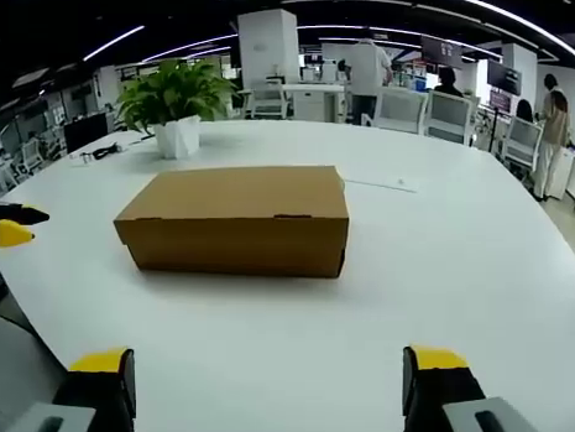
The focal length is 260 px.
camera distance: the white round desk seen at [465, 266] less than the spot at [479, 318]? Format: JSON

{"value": false}

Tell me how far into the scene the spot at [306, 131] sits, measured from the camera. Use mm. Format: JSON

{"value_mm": 958}

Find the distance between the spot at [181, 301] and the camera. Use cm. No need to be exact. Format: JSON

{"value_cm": 29}

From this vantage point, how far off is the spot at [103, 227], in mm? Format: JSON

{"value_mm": 449}

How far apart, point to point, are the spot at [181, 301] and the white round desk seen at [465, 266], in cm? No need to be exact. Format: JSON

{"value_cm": 41}

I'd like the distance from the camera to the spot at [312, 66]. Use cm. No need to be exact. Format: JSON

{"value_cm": 534}

